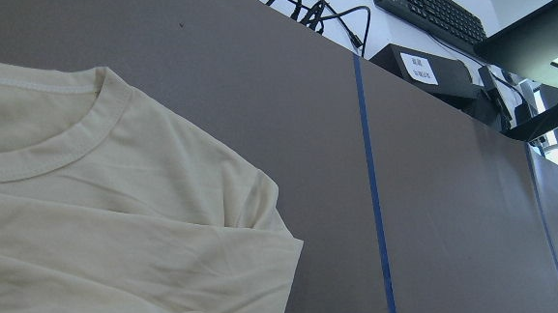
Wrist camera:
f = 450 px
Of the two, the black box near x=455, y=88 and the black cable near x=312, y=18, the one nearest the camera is the black cable.
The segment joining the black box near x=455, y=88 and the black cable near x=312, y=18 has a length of 32 cm.
